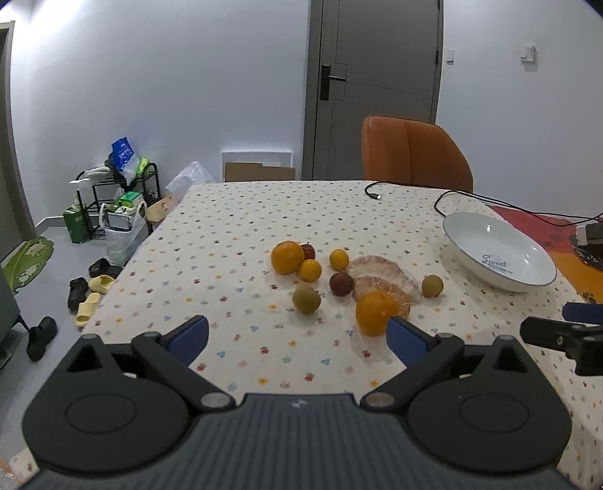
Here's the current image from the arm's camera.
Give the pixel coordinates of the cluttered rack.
(121, 196)

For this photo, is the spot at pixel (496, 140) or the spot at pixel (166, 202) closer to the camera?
the spot at pixel (496, 140)

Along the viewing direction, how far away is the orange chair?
31.2 inches

